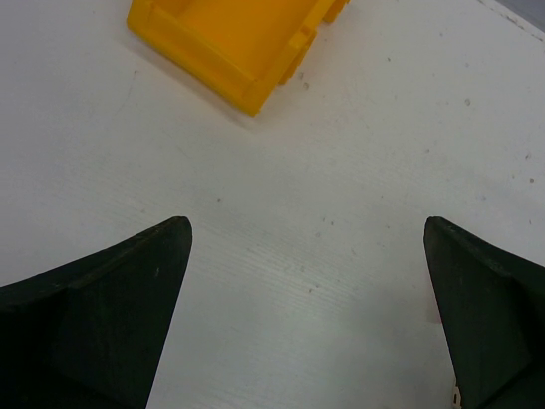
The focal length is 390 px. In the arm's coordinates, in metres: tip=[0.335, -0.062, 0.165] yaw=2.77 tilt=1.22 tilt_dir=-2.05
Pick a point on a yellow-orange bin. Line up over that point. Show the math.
Yellow-orange bin: at (233, 8)
Spot straight below the gripper: (246, 285)
Error right in the image ≈ -0.032 m
Error up in the image ≈ 0.244 m
Image right, in the arm's axes = (cos(yaw), sin(yaw)) = (cos(2.77), sin(2.77)) = (-0.932, 0.363)
Image up, in the arm's axes = (-sin(yaw), cos(yaw)) = (-0.363, -0.932)
Move = error right × image right + error up × image up = -0.032 × (-0.932, 0.363) + 0.244 × (-0.363, -0.932) = (-0.059, -0.239) m
Goal = tip + move = (0.335, -0.062) + (-0.059, -0.239) = (0.276, -0.301) m
Length of the move = √((-0.059)² + (-0.239)²) = 0.246 m
Lined up already (within 0.02 m)? 0.246 ≥ 0.02, so no
